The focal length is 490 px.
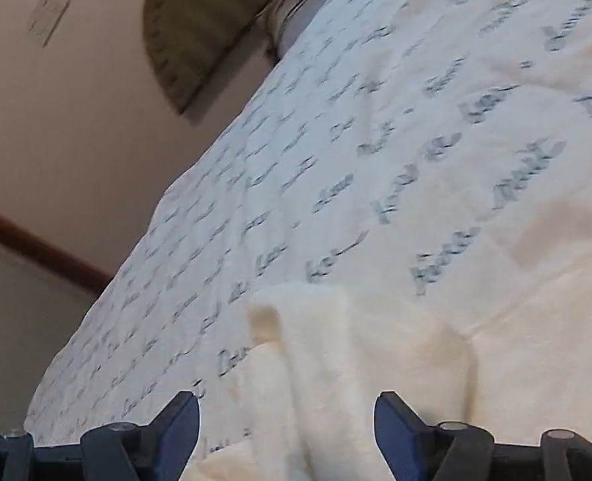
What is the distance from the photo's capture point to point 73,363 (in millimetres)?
769

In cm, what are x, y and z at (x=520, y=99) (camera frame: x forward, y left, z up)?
(23.3, -11.7, 7.6)

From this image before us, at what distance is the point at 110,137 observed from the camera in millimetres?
1482

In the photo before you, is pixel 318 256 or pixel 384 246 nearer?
pixel 384 246

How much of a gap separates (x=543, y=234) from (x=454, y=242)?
49 mm

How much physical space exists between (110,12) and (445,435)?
4.822 ft

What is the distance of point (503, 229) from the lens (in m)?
0.203

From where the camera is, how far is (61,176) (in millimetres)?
1542

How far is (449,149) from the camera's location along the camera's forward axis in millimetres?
261

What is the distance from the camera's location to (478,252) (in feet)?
0.688

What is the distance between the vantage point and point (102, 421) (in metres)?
0.517

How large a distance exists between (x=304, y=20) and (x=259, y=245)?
0.666 m

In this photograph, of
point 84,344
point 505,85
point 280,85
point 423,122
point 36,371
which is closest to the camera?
point 505,85

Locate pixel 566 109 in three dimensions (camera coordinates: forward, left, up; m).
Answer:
(0.203, -0.127, 0.065)

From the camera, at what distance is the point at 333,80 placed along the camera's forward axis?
45.3 centimetres

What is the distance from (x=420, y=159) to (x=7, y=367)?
1445 mm

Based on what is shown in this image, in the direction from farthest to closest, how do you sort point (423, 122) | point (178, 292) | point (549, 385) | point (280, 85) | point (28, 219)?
point (28, 219)
point (280, 85)
point (178, 292)
point (423, 122)
point (549, 385)

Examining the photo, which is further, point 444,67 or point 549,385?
point 444,67

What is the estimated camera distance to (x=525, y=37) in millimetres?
252

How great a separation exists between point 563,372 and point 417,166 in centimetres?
15.8

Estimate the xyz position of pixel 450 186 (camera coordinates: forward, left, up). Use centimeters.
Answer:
(24.6, -8.0, 2.9)

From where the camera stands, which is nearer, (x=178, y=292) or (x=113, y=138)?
(x=178, y=292)

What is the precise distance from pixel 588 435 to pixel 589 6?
22.6cm
